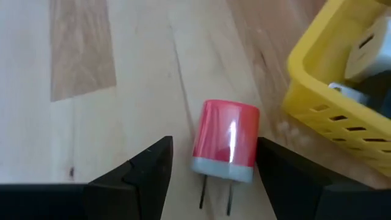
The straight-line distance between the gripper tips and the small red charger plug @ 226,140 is 20 mm.
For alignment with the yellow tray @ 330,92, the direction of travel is right.
